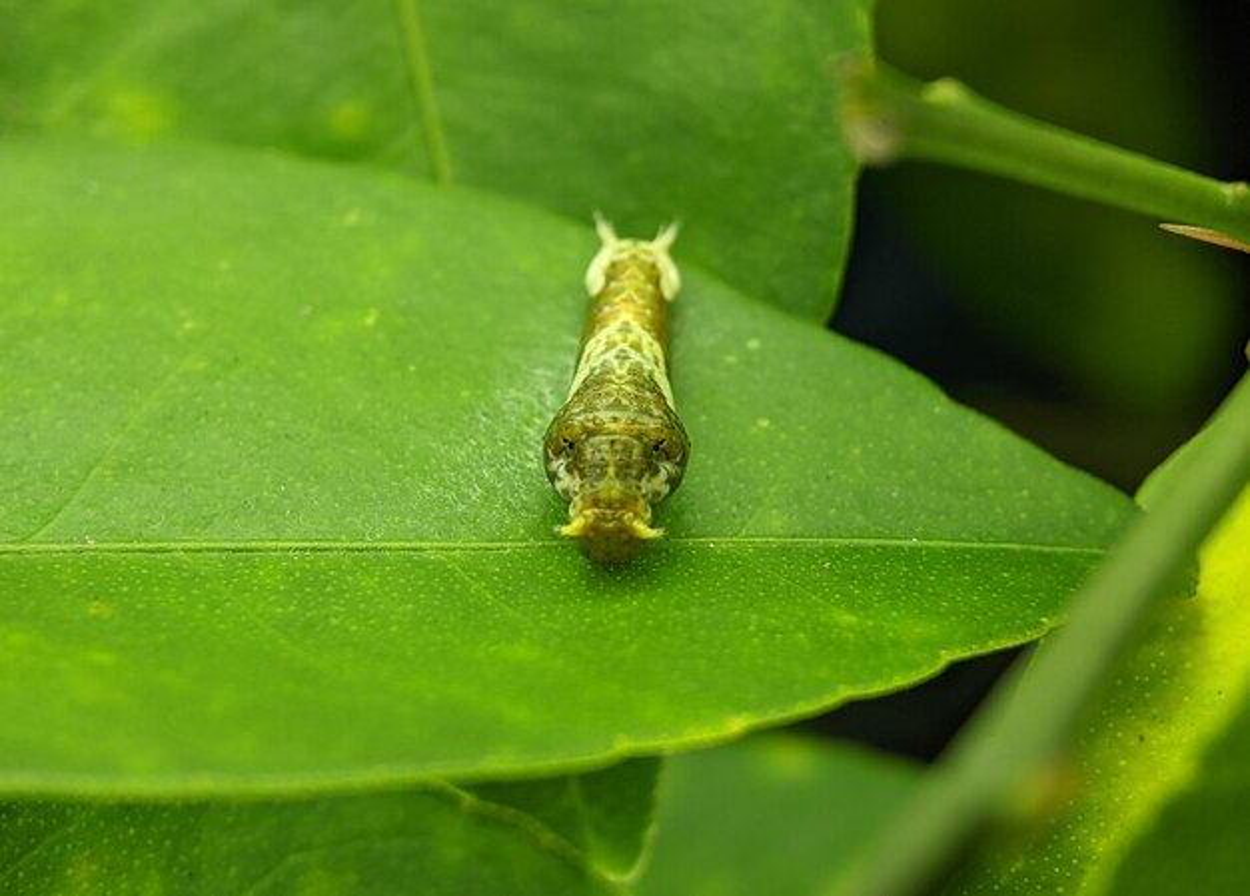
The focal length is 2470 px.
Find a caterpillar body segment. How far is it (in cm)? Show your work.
Position in the image: (620, 402)
Edges: (604, 561), (635, 242)
Apparent size = √((635 - 604)² + (561 - 242)²) = 321 px
Physical size ≈ 1.8 cm
Distance = focal length × physical size / apparent size = 2470 × 1.8 / 321 = 13.9 cm
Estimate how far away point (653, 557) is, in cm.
13.5
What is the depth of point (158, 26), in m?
0.166
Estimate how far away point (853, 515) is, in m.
0.136
